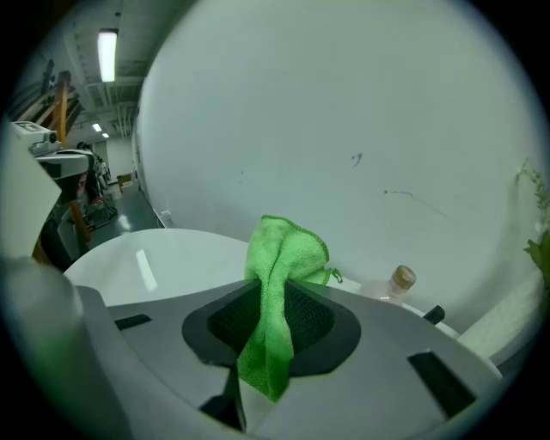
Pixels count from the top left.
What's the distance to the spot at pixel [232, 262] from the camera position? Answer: The camera is 24.4 cm from the spot at pixel [232, 262].
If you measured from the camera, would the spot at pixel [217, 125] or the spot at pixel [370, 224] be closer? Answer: The spot at pixel [370, 224].
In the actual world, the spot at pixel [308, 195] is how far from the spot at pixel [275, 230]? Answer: 13.0 cm
